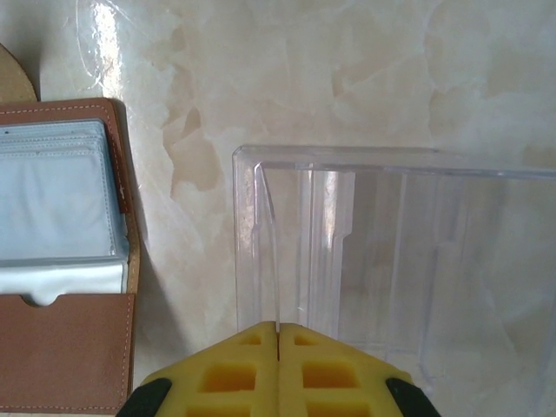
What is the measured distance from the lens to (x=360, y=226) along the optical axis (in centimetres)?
17.0

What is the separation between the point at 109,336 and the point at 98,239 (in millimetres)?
50

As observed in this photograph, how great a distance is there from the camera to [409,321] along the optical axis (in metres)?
0.181

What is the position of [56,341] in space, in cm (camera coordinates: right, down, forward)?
(-11.4, 6.7, 17.4)

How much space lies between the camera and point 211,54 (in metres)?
0.157

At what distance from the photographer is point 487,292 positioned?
0.567 ft

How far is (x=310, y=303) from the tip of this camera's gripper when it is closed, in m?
0.093

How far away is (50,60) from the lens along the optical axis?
164 millimetres

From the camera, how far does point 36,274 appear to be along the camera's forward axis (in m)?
0.181

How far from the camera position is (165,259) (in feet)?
0.608

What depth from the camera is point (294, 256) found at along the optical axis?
178 mm

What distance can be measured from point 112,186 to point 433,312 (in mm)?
177

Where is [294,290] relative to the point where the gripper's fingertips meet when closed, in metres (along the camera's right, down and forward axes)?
(0.008, 0.006, 0.089)

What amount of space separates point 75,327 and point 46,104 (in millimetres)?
113

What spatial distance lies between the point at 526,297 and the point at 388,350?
0.245 ft

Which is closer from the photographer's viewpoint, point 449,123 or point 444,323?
point 449,123

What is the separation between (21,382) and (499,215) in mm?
251

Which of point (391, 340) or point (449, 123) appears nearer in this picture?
point (449, 123)

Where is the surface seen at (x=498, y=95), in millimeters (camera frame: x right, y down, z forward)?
(98, -52, 150)

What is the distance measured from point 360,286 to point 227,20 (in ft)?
0.471

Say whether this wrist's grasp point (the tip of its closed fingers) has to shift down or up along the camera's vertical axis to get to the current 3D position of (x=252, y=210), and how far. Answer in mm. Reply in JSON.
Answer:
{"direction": "up", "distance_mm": 36}

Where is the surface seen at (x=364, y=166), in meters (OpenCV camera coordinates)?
(0.041, -0.022, 0.163)

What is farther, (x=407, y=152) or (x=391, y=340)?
(x=391, y=340)

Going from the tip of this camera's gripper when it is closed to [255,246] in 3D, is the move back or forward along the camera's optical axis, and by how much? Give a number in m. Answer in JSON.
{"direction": "forward", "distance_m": 0.085}

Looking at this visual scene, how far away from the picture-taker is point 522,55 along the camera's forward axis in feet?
0.476
